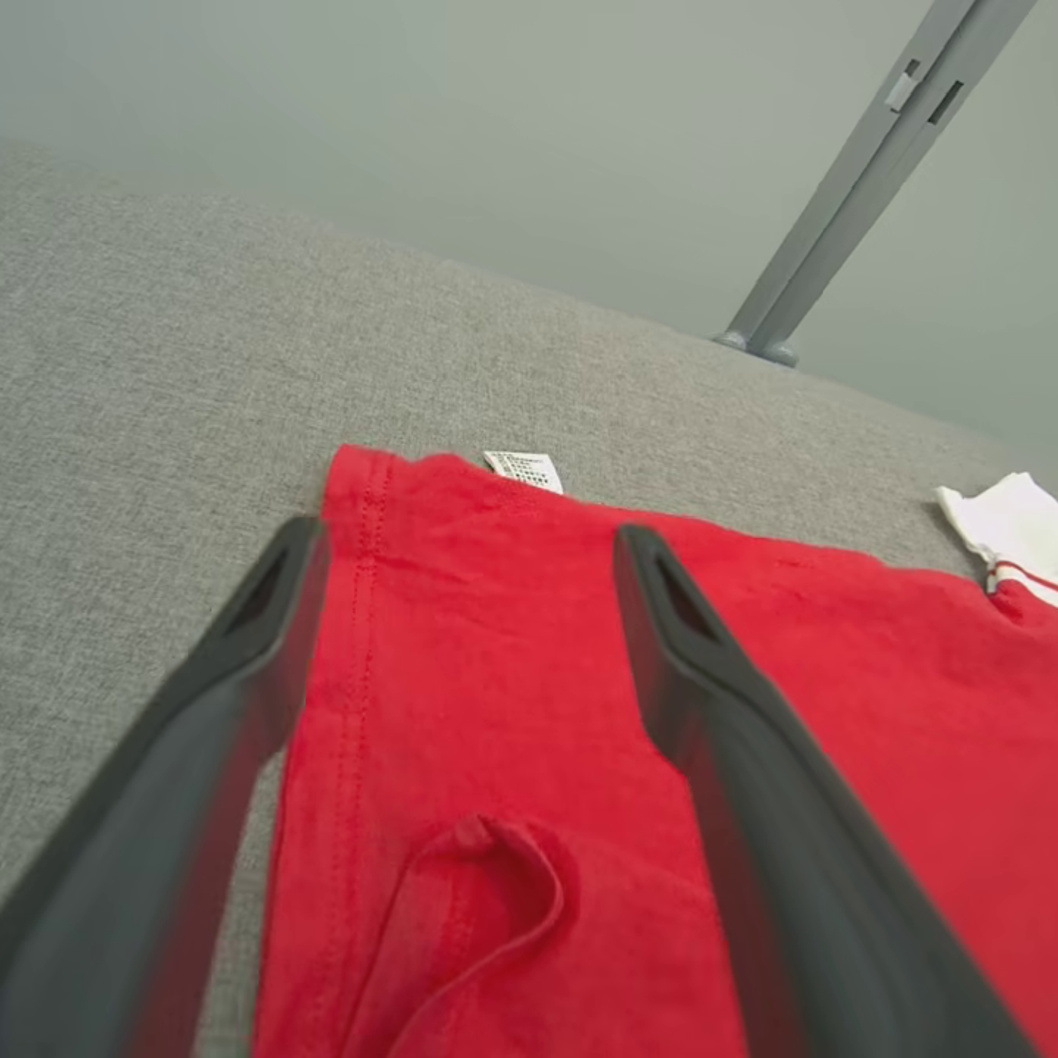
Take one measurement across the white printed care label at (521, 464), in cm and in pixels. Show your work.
Physical span ≈ 2.6 cm
Edges: (484, 453), (557, 475)
Span in the image = √((557 − 484)² + (475 − 453)²) = 76 px
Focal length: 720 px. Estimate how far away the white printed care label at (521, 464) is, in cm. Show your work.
Depth = focal length × physical span / span in the image = 720 × 2.6 / 76 = 24.6 cm
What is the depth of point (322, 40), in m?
0.505
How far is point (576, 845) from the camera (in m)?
0.160
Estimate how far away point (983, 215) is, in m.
0.593
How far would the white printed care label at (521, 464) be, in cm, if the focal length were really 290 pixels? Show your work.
Depth = focal length × physical span / span in the image = 290 × 2.6 / 76 = 9.9 cm
